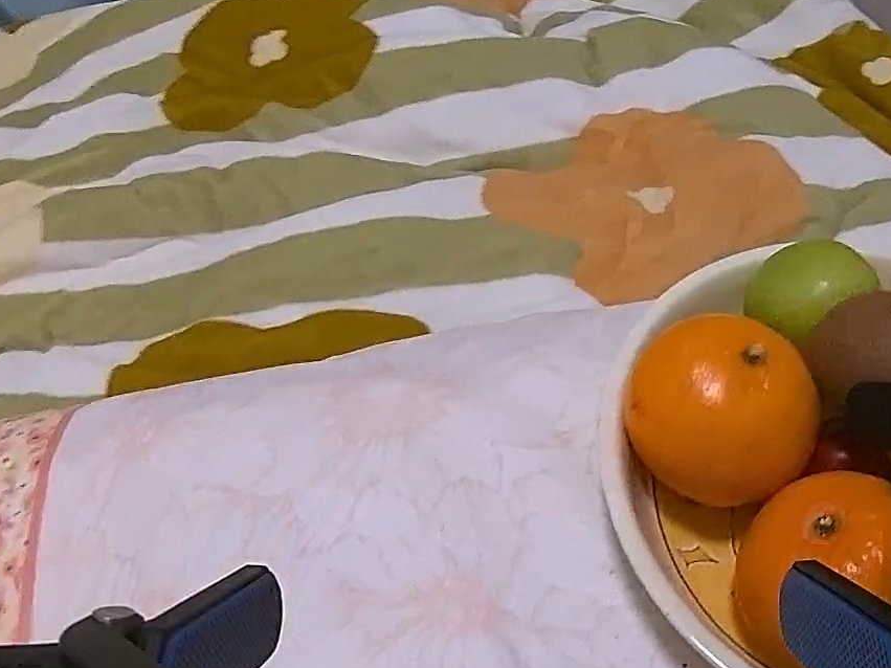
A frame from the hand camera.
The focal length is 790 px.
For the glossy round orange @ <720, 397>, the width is 6.0 centimetres.
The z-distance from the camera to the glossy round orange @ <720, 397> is 22.2 centimetres.
